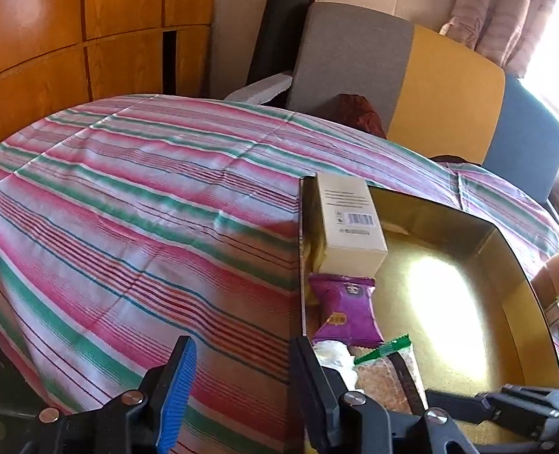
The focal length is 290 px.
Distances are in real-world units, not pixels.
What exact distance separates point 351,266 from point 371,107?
2.844 feet

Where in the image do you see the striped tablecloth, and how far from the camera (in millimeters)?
(133,222), 266 millimeters

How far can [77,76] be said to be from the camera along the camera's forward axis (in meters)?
0.585

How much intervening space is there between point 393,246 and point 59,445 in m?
0.321

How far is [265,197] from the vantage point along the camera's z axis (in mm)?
328

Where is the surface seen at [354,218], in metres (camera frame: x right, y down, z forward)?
(0.061, -0.008, 0.229)

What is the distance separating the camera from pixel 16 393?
0.120 metres

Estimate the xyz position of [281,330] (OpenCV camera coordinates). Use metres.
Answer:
(0.003, 0.078, 0.206)

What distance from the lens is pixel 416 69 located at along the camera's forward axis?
79.8 cm

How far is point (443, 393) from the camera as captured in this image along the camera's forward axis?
18.1 centimetres

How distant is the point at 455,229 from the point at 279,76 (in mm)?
840

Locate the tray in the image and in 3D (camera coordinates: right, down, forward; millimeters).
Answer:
(458,278), at (214, 51, 287)

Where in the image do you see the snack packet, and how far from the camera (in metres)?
(384, 375), 0.162 metres

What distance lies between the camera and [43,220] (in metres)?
0.245

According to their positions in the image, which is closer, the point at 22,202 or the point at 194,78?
the point at 22,202

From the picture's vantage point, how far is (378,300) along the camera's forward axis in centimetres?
24.2

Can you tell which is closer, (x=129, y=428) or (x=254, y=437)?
(x=129, y=428)

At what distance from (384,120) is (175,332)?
96.9 cm

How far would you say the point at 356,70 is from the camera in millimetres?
875

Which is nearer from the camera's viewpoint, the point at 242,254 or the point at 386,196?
the point at 242,254
